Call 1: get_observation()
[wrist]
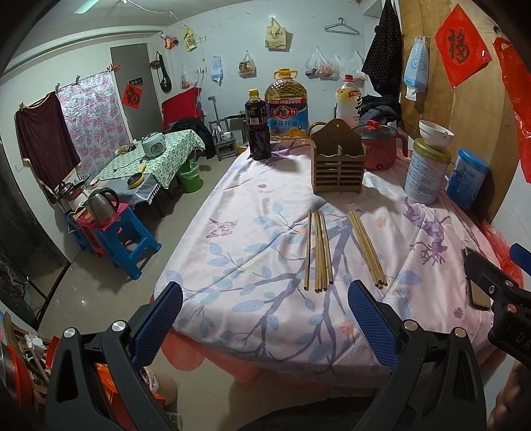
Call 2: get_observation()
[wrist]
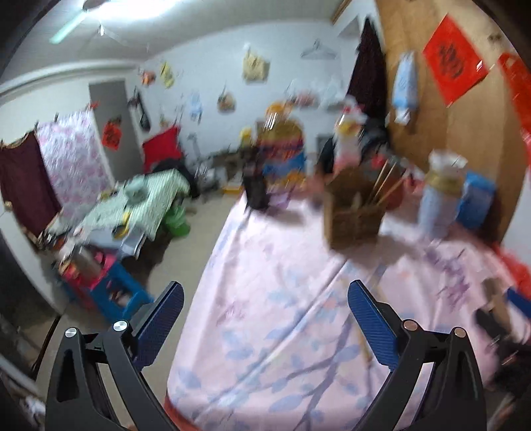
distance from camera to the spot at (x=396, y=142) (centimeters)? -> Around 107cm.
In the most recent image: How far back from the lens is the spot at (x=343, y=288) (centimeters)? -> Around 40cm.
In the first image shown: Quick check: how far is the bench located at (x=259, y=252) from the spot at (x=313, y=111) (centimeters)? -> Around 263cm.
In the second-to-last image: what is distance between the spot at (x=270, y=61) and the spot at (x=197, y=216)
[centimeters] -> Around 258cm.
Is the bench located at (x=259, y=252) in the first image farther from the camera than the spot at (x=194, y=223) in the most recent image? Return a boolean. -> False
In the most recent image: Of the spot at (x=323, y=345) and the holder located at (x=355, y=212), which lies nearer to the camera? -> The spot at (x=323, y=345).
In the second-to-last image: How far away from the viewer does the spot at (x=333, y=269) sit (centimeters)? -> Around 38cm.
